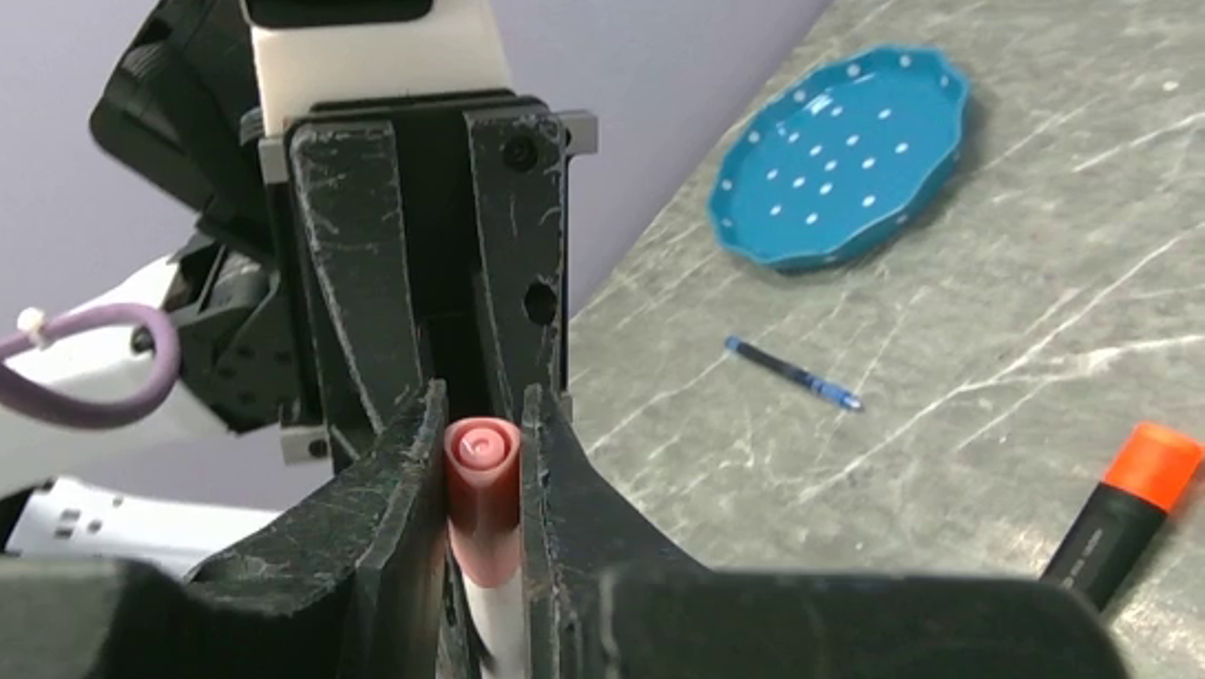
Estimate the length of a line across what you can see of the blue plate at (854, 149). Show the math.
Physical size ~ 18.8 cm
Edge pixels: (737, 251), (950, 65)
Size in the image = sqrt((950 - 737)**2 + (251 - 65)**2) = 283 px
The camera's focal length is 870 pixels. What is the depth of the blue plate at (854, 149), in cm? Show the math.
Depth = focal length * physical size / size in the image = 870 * 18.8 / 283 = 57.8 cm
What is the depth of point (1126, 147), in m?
0.480
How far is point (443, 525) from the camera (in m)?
0.124
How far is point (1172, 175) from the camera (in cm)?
45.0
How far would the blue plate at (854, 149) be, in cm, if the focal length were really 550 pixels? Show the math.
Depth = focal length * physical size / size in the image = 550 * 18.8 / 283 = 36.5 cm
